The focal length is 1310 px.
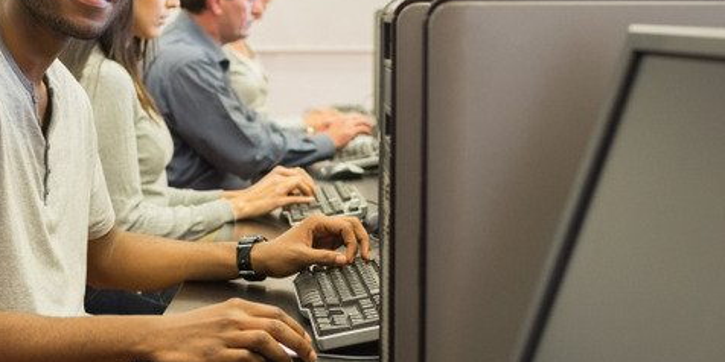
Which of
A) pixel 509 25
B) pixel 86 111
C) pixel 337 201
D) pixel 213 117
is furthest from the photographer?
pixel 213 117

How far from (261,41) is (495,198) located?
16.2 ft

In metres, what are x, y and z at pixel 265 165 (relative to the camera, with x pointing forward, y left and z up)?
(3.22, 0.24, 0.04)

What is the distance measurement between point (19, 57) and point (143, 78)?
186 centimetres

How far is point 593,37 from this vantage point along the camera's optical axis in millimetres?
921

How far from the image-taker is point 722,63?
698 millimetres

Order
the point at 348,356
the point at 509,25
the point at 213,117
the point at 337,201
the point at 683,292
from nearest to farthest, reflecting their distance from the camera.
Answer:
1. the point at 683,292
2. the point at 509,25
3. the point at 348,356
4. the point at 337,201
5. the point at 213,117

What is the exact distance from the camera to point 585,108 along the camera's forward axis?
93 centimetres

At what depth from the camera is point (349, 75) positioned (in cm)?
588

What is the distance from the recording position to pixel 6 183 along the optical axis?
1.43m

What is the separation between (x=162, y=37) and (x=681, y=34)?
9.84 ft

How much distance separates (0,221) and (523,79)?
74cm

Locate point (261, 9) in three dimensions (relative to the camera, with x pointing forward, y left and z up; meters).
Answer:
(4.65, 0.36, 0.61)

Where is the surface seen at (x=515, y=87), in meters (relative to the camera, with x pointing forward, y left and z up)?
(0.92, -0.11, 0.06)

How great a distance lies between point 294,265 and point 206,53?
5.88 ft

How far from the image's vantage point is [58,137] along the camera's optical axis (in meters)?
1.60

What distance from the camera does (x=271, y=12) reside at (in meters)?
5.78

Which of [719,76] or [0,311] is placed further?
[0,311]

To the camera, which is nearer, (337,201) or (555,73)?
(555,73)

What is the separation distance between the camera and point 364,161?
3.24 meters

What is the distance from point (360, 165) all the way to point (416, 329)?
219 cm

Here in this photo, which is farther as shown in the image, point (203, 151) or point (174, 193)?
point (203, 151)

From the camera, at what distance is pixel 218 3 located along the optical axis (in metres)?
3.99
